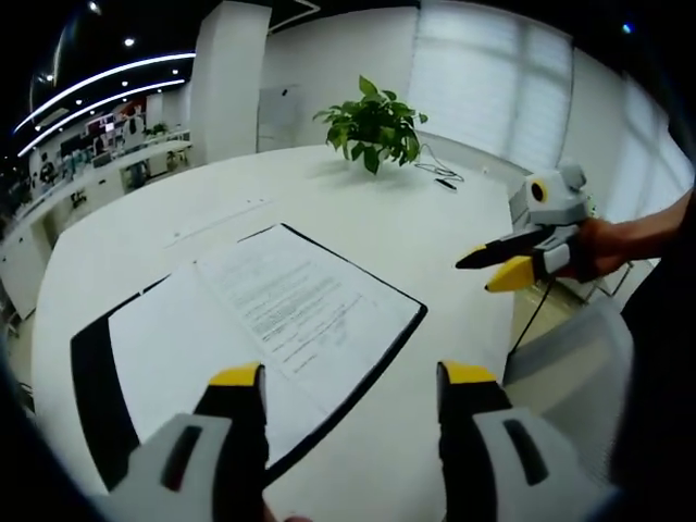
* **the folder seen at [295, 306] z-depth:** 271 millimeters.
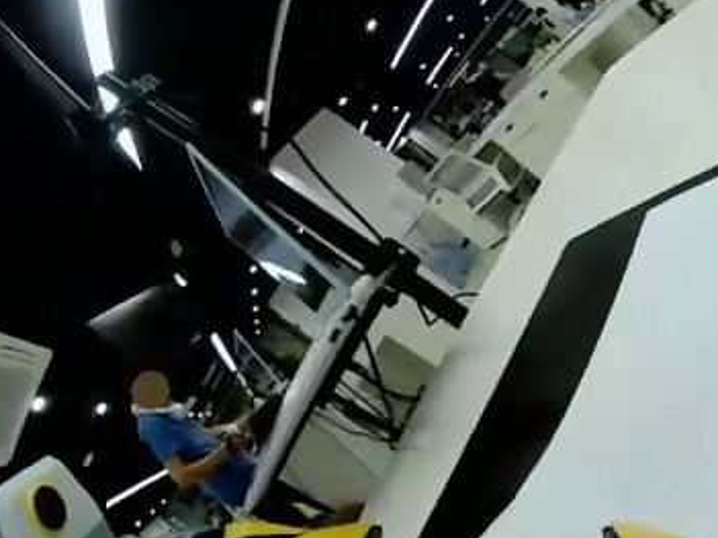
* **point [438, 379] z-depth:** 477 millimeters.
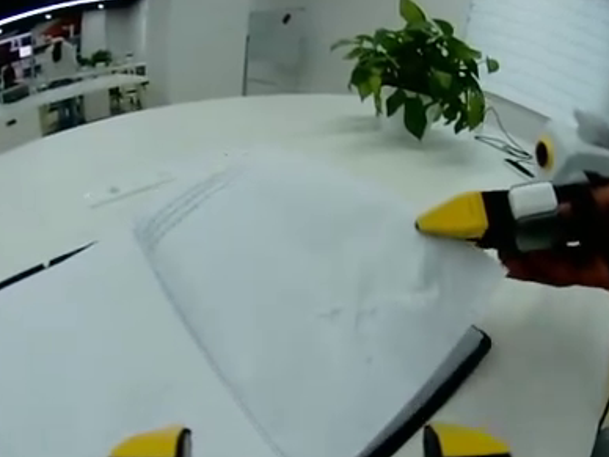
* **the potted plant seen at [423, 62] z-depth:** 692 millimeters.
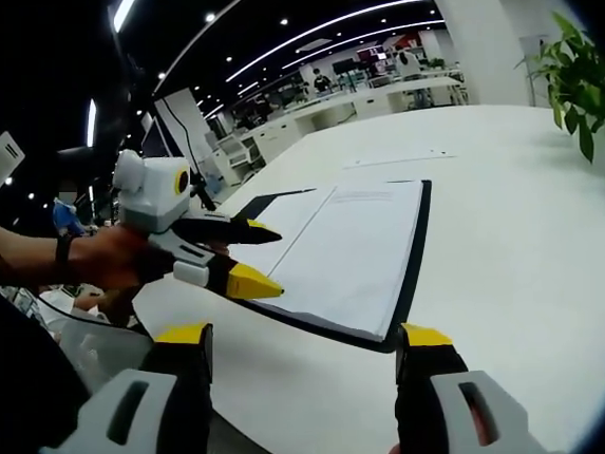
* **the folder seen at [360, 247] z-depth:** 292 millimeters.
